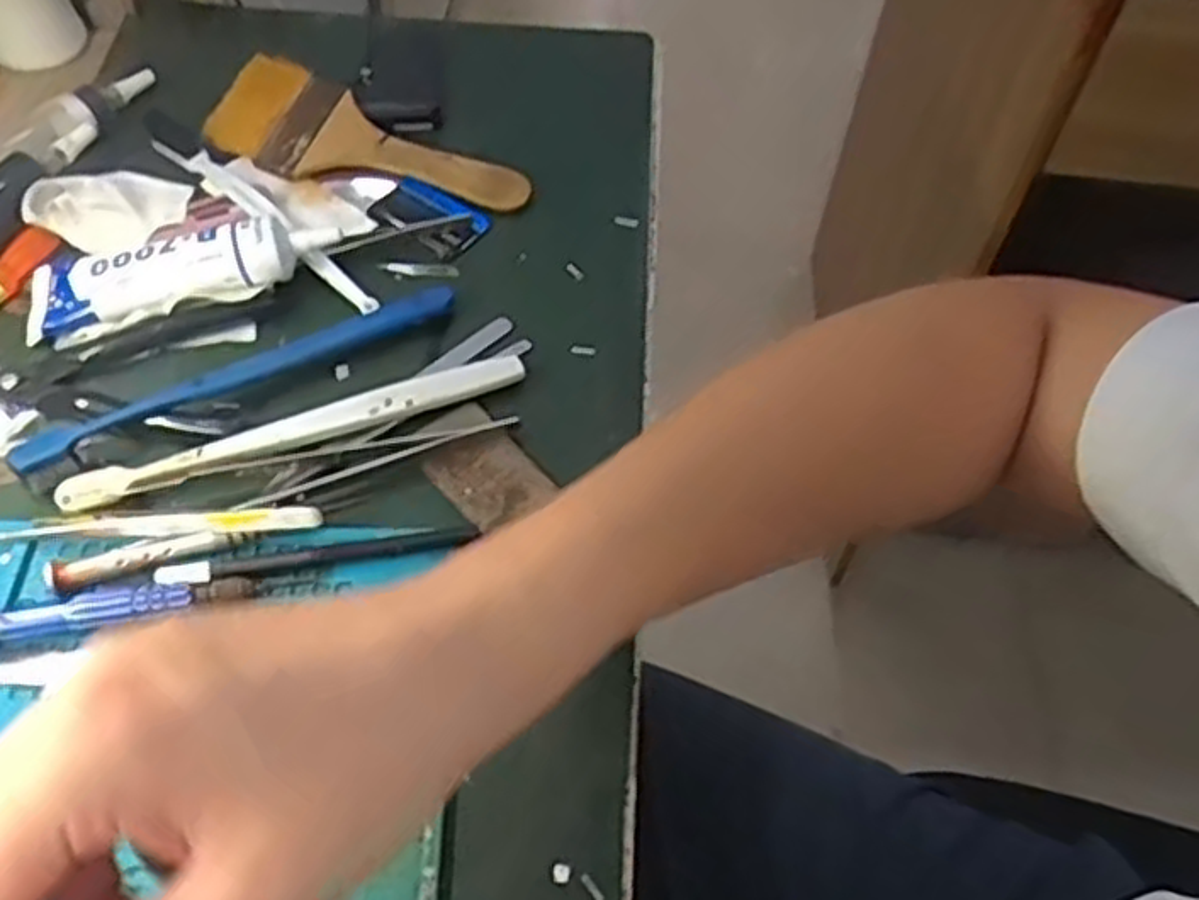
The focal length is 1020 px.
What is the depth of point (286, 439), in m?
0.41
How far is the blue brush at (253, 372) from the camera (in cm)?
42.6
